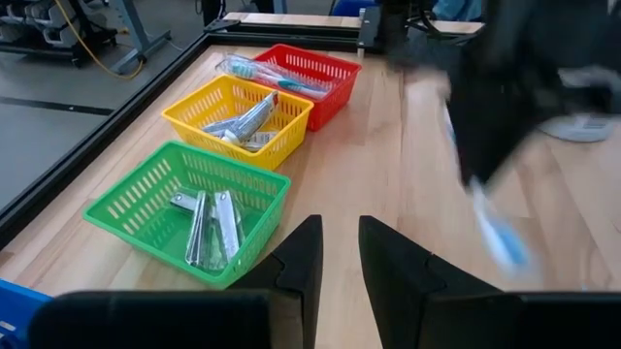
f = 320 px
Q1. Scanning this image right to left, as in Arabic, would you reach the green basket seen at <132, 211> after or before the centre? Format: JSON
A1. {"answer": "after"}

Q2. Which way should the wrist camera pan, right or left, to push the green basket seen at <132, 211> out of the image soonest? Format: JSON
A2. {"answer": "right"}

